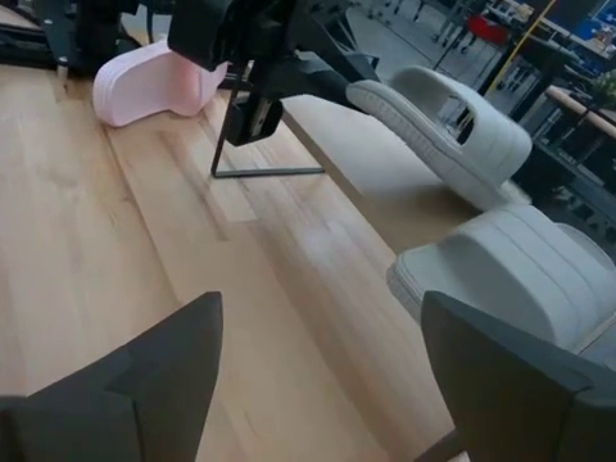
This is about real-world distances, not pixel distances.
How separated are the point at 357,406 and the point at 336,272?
0.159 m

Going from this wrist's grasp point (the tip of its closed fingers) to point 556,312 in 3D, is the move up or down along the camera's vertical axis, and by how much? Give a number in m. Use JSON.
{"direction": "down", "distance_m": 0.028}

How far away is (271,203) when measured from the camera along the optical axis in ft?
1.747

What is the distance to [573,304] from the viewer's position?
0.809 ft

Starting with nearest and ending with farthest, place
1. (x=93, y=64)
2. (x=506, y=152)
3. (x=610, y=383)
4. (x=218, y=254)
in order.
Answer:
(x=610, y=383)
(x=506, y=152)
(x=218, y=254)
(x=93, y=64)

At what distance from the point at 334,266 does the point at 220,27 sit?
30.8cm

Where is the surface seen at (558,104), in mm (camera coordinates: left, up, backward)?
(-1394, 703, -2354)

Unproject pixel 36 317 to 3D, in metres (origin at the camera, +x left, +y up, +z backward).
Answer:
(0.208, -0.067, -0.308)

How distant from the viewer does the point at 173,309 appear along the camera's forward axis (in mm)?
363

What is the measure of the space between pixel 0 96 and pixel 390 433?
550 mm

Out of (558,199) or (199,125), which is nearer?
(199,125)

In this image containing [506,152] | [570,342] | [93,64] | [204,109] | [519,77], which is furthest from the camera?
[519,77]

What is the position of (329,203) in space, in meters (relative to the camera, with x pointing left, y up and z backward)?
(-0.029, 0.039, -0.588)

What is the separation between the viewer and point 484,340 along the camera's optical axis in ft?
0.265

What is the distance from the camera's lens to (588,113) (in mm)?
2257

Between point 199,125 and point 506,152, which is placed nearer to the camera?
point 506,152

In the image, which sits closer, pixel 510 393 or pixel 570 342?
pixel 510 393

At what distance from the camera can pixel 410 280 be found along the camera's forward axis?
0.248 meters

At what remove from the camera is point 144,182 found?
0.461m

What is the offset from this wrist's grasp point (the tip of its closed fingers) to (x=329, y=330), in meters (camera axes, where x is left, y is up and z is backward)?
(-0.015, -0.082, -0.313)

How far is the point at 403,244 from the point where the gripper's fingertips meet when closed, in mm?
195

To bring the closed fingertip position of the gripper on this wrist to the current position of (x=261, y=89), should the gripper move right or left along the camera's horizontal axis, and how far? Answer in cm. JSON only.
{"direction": "left", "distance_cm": 4.1}

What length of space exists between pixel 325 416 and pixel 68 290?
23.9 cm

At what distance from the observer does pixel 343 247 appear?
0.532 m

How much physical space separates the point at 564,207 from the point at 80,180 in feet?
8.954

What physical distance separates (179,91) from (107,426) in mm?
586

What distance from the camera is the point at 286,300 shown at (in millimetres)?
427
